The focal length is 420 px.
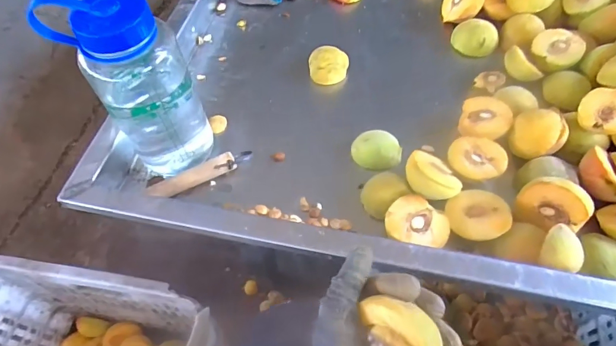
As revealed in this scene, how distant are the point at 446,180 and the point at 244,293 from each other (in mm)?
537

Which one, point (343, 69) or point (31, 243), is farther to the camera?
point (31, 243)

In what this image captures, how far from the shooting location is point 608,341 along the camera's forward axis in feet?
1.91

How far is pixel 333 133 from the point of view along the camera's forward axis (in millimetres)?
549

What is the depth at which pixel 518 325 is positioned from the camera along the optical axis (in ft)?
2.18

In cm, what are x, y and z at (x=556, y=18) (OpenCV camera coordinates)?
(36.1, -22.5, 60.5)

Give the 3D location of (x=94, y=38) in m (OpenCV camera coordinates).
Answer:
(-0.181, -0.113, 0.352)

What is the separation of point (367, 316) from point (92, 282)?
440 millimetres

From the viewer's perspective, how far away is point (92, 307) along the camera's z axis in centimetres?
72.1

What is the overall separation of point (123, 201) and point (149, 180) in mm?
74

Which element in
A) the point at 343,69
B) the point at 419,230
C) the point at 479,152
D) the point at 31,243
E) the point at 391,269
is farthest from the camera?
the point at 31,243

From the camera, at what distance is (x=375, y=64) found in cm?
61.8

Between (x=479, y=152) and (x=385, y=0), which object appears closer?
(x=479, y=152)

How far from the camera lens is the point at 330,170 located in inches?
20.24

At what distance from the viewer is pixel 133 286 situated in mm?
567

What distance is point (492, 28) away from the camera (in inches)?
23.79

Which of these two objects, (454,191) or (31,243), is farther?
(31,243)

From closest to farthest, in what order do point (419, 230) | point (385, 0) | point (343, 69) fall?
point (419, 230), point (343, 69), point (385, 0)

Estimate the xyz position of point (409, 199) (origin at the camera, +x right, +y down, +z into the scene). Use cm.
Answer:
(10.7, 2.9, 44.1)

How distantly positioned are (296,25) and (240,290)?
52.2 centimetres

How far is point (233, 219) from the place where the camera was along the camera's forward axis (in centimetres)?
41.8

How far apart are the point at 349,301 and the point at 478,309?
46.7cm

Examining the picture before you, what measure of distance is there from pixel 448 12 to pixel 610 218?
14.94 inches
